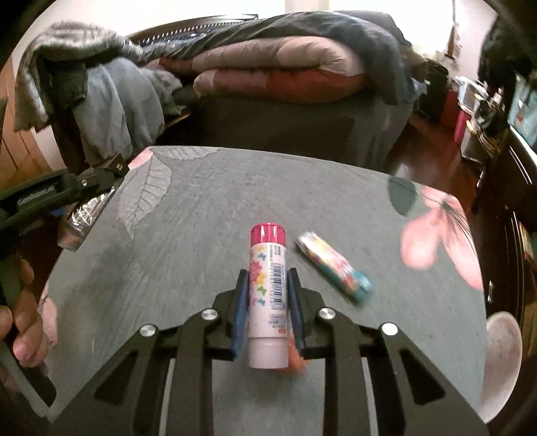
[request] gripper aperture needed for the colourful wrapper in inches? Roughly is fine.
[reply] 1 inch
[request] Which is nearest the camera out of the pink cap and the table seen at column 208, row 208?
[A] the pink cap
[B] the table
[reply] [A]
